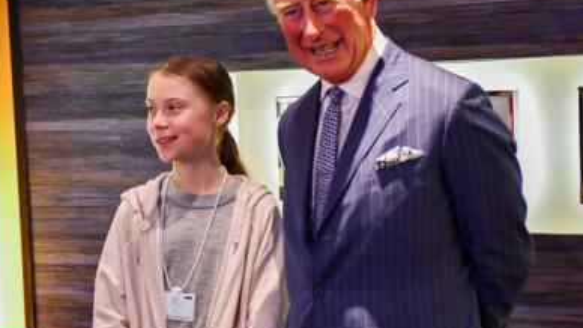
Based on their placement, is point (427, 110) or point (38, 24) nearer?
point (427, 110)

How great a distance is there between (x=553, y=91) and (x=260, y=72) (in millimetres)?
991

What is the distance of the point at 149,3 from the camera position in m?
4.59

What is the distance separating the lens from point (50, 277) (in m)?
4.86

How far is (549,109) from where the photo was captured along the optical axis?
3.83 meters

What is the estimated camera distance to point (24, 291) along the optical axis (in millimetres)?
4895

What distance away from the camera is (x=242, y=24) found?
4.39 meters

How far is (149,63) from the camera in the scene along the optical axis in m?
4.60

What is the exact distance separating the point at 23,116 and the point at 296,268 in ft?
8.02

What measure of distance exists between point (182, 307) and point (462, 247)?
89cm

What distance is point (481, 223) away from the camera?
2.54 metres

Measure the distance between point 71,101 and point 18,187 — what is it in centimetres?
38

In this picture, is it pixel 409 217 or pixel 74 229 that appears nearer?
pixel 409 217

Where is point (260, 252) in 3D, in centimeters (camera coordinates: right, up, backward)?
(-7, -21, -325)

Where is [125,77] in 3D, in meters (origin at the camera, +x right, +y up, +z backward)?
(-0.56, 0.29, -4.66)

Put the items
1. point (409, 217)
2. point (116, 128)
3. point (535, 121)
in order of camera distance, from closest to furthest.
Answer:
point (409, 217)
point (535, 121)
point (116, 128)

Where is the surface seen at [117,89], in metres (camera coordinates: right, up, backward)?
(-0.59, 0.25, -4.68)

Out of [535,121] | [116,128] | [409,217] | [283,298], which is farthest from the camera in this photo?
[116,128]

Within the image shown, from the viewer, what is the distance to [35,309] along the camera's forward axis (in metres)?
4.90

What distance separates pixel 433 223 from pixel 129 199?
3.60 feet

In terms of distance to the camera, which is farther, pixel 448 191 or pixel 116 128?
pixel 116 128

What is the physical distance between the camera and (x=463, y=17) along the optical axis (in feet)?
13.0

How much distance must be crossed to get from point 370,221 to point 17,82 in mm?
2643
